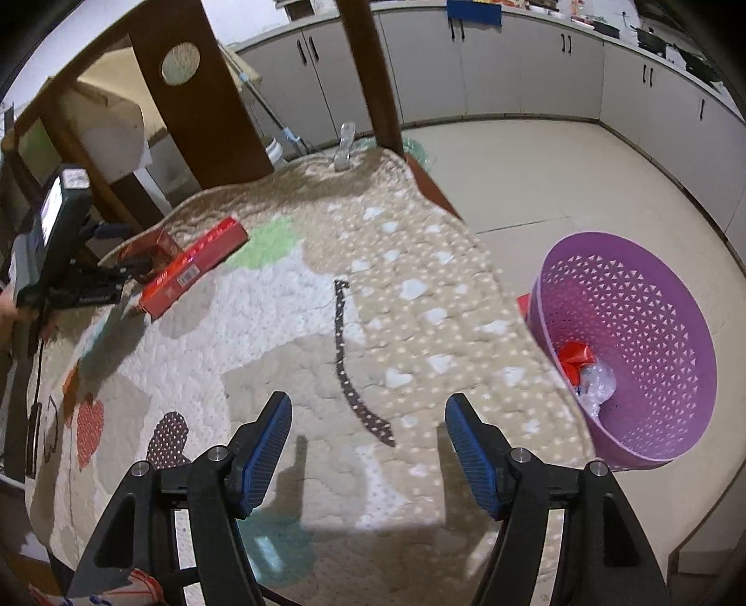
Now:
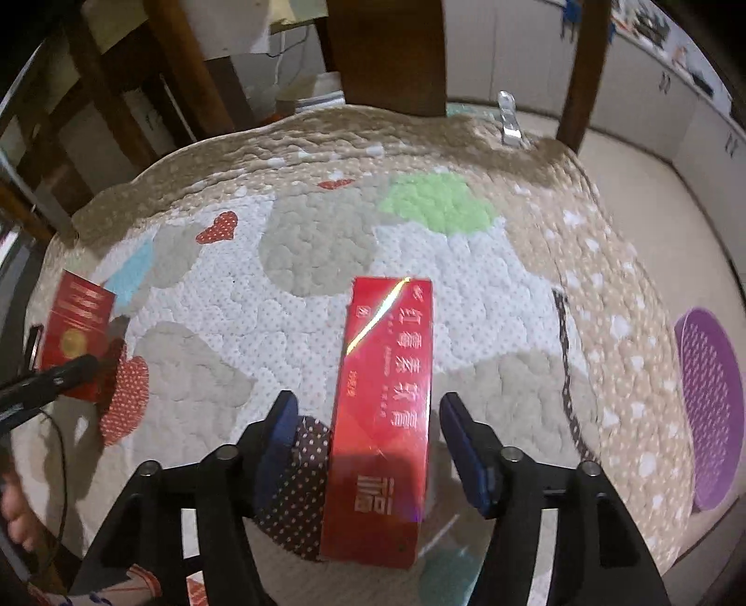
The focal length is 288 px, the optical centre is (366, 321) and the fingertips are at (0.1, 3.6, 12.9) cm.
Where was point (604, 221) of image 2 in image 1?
[409, 199]
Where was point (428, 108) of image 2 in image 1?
[260, 170]
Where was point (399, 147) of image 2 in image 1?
[246, 209]
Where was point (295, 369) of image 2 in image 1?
[169, 384]
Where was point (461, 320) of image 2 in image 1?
[256, 327]
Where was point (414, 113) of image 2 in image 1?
[251, 178]
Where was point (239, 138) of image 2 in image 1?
[144, 236]
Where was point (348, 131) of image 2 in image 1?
[211, 210]
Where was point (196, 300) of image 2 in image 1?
[126, 355]
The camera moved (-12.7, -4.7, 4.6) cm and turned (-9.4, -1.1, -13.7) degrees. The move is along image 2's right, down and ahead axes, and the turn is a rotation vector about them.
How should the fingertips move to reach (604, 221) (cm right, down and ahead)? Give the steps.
Match in image 1: (409, 199)
Lens distortion: too large to triangulate
Depth: about 16.8 cm
Right of the camera: about 19.9 cm
Down from the camera: about -8.4 cm
From the fingertips = (right, down, depth) - fingertips = (19.9, -8.4, 16.8) - (0.1, 3.6, 12.9) = (19.8, -12.0, 3.9) cm
Between the fingers? no
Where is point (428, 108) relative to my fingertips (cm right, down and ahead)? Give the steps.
Match in image 1: (260, 170)
Lens distortion: too large to triangulate
Depth: about 20.6 cm
Right of the camera: about 5.6 cm
Down from the camera: about -19.6 cm
From the fingertips = (right, down, depth) - fingertips = (5.6, -19.6, 20.6) - (0.1, 3.6, 12.9) = (5.5, -23.2, 7.7) cm
Between the fingers? no
